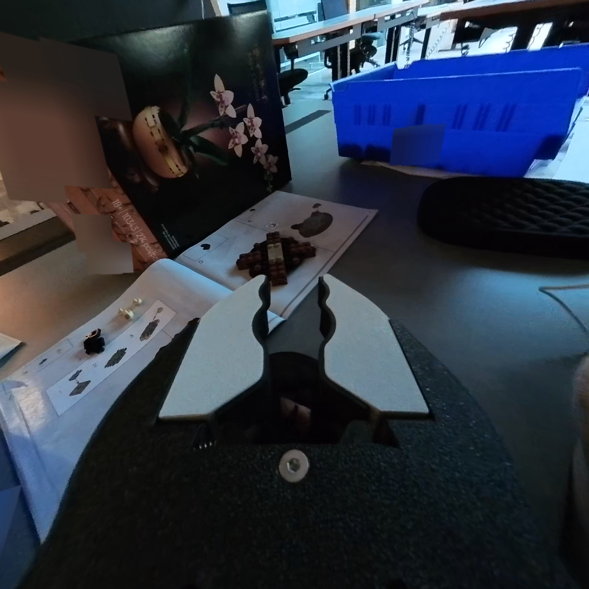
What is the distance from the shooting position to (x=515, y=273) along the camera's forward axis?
22.2 centimetres

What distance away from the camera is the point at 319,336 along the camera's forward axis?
206mm

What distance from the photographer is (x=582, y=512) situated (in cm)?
11.8

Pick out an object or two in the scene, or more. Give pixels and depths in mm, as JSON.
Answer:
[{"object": "open white instruction booklet", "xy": [334, 223], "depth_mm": 313}, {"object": "dark-brown brick assembly", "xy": [275, 255], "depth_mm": 268}]

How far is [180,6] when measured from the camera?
1.017ft

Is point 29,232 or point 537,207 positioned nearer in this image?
point 537,207

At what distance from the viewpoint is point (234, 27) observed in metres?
0.254

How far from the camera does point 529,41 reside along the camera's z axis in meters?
1.142

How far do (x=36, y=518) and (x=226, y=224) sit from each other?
0.310m

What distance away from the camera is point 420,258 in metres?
0.251

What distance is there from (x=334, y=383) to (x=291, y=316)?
0.506ft

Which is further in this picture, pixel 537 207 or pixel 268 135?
pixel 268 135

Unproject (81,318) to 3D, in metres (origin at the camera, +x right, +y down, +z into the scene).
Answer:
(-0.222, 0.025, 0.258)

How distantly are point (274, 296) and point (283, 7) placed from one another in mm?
5488

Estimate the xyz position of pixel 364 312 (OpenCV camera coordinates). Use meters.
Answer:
(0.028, 0.007, 0.098)

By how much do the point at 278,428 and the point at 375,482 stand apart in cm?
11.7

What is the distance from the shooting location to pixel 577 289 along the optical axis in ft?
0.663

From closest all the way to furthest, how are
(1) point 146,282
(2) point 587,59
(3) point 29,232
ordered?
(1) point 146,282 < (2) point 587,59 < (3) point 29,232
